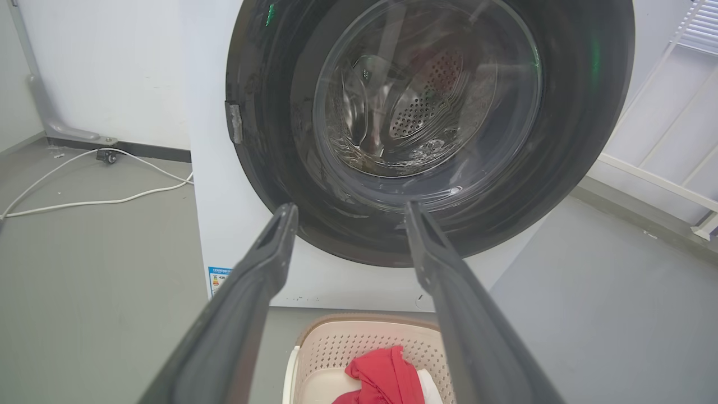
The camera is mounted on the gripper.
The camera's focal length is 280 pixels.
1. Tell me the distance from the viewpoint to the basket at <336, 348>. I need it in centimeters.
50 cm
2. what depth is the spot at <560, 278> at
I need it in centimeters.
84 cm
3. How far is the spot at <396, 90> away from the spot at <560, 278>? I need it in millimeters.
829 mm
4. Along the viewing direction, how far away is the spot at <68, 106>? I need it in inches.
37 in
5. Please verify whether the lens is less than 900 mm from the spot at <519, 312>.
yes
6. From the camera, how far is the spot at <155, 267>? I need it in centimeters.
67 cm
